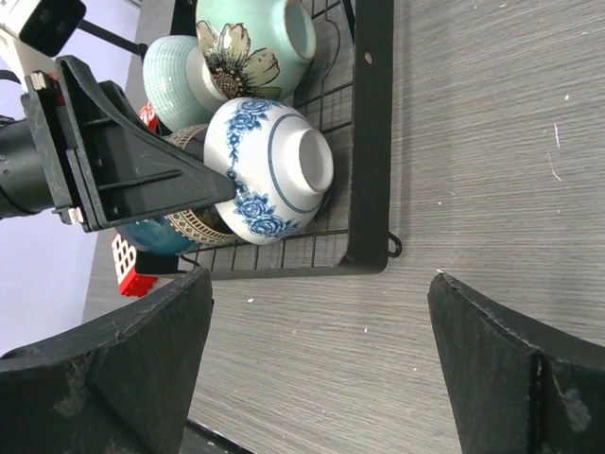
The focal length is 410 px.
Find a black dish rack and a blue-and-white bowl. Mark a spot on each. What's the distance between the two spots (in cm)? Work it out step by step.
Black dish rack: pixel (354, 120), depth: about 27.2 cm
Blue-and-white bowl: pixel (267, 148), depth: about 27.8 cm
Offset across the image: about 6.1 cm
Depth offset = 27.8 - 27.2 = 0.6 cm
Total distance = sqrt(offset across the image^2 + depth offset^2) = sqrt(6.1^2 + 0.6^2) = 6.1 cm
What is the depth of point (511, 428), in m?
0.09
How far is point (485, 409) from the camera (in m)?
0.10
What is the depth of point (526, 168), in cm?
26.1
